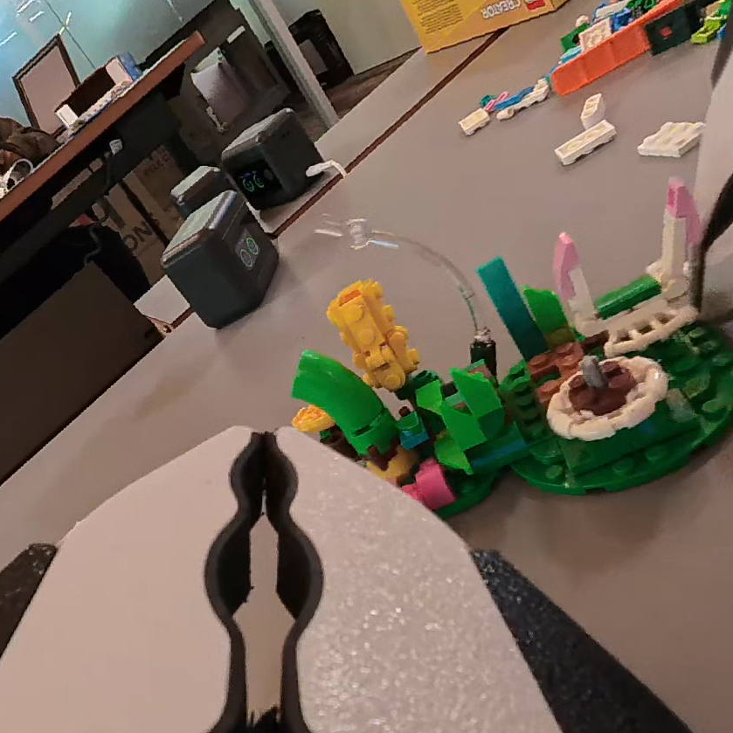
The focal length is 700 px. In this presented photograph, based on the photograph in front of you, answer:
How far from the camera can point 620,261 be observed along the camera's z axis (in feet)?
0.923

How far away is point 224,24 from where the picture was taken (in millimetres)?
4301

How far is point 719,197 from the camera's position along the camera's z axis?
212 mm

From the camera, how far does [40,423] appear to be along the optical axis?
58.3 centimetres

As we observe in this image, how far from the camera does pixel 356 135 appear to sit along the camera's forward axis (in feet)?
2.238

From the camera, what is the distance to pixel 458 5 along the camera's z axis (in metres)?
0.692
